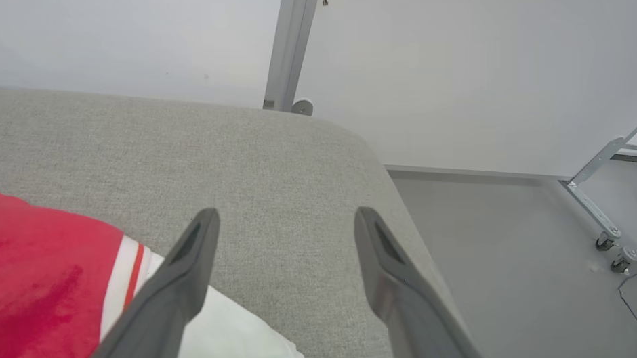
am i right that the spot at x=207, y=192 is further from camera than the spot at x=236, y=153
No.
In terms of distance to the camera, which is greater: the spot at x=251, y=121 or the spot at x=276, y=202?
The spot at x=251, y=121.
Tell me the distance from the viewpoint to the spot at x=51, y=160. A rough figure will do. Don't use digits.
Twenty-five centimetres.
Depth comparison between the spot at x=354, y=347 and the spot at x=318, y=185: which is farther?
The spot at x=318, y=185.
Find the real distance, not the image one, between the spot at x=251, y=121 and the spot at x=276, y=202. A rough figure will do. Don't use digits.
Thirteen centimetres.
